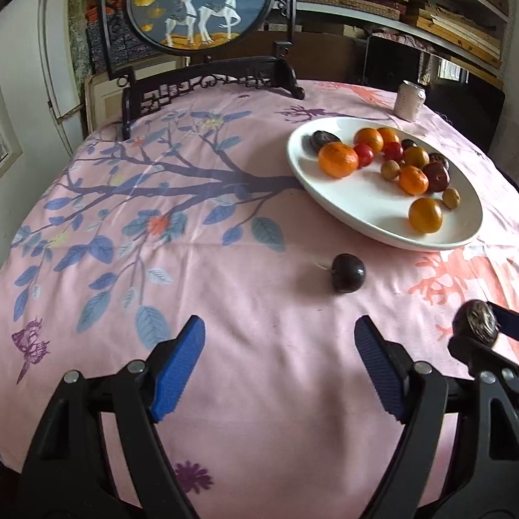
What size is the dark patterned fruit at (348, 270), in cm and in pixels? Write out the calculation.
Real span ~ 2.9 cm
Endpoints: (348, 254), (348, 292)
Span in the image = 292 - 254 = 38 px
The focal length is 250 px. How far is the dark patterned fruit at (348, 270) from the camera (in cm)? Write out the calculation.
Distance = focal length * real span / span in the image = 250 * 2.9 / 38 = 19.1 cm
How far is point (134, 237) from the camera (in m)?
0.212
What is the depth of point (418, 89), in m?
0.381
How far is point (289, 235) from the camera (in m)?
0.221
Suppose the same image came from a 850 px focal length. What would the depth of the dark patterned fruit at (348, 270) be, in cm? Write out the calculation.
Distance = focal length * real span / span in the image = 850 * 2.9 / 38 = 64.9 cm
